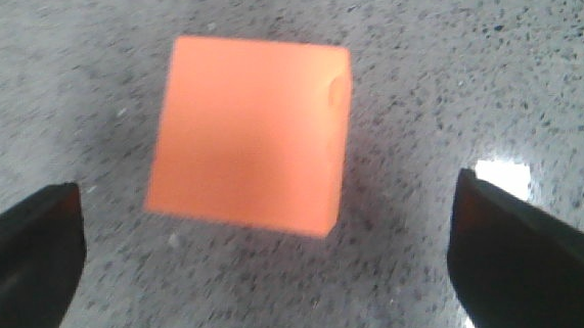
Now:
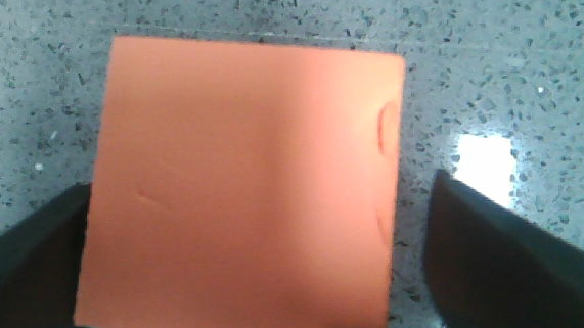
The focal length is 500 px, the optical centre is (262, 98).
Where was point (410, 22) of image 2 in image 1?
[372, 35]
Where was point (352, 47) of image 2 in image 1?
hidden
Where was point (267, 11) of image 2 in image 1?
[273, 27]
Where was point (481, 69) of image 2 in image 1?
[420, 68]
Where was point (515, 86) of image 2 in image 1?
[443, 80]
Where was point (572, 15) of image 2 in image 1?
[484, 32]
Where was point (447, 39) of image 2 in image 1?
[397, 47]
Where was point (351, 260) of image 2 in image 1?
[311, 166]
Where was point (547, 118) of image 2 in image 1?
[464, 102]
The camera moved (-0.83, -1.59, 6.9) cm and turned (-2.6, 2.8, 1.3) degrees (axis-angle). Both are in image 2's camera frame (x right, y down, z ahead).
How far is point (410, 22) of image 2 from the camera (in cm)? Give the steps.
Same point in image 1: (372, 35)
Lens distortion: small
Without the rotation = (372, 35) rotated by (2.6, -2.8, -1.3) degrees = (346, 10)
Disparity in x = 346 - 410 = -64 px
Pixels from centre = 346 - 262 = 84 px
Depth = (focal length × move right - pixels from centre × move ahead) / disparity = (500 × (-0.83) - 84 × 6.9) / (-64) = (-415 - 579.6) / (-64) = -994.6 / (-64) = 15.5 cm
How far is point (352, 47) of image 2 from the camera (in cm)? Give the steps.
Same point in image 1: hidden, so can't triangulate
Estimated depth ≈ 15.9 cm
